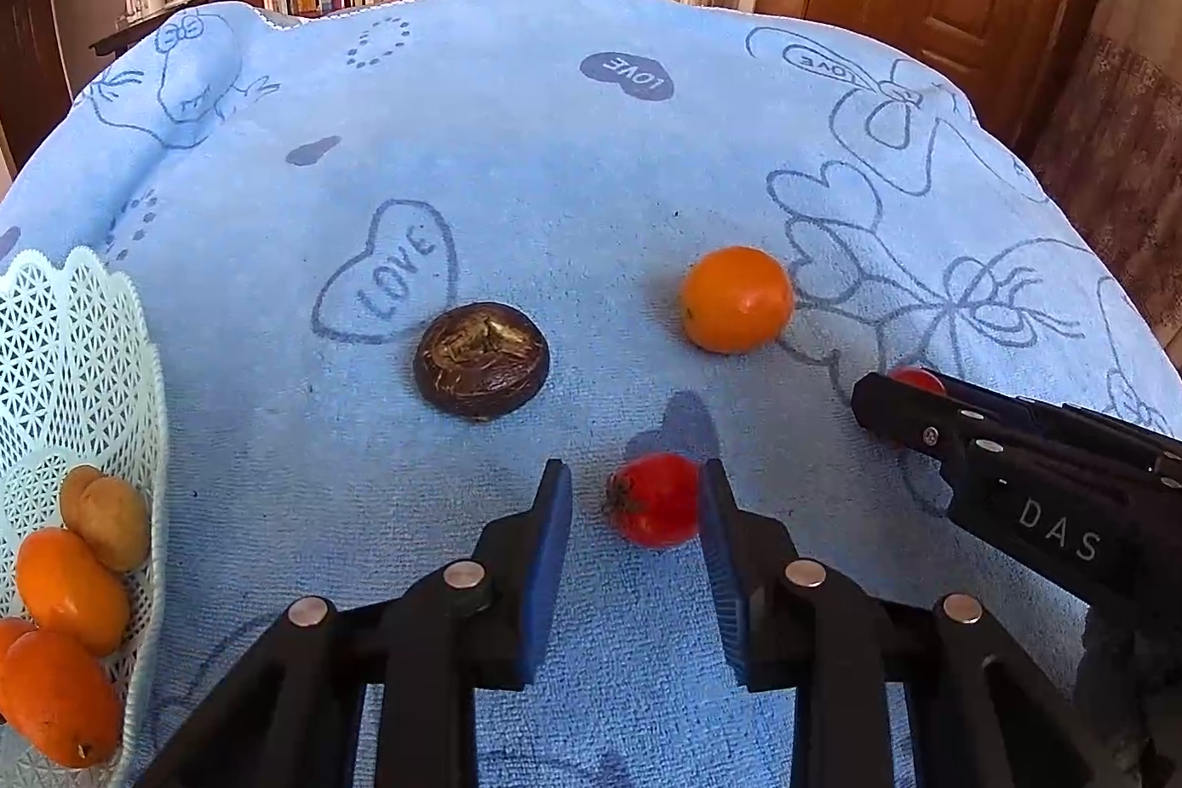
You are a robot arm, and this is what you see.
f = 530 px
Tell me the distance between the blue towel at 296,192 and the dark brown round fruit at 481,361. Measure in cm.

roughly 15.9 cm

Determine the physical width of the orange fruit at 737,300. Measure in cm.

roughly 4.0 cm

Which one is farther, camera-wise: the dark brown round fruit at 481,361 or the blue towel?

the blue towel

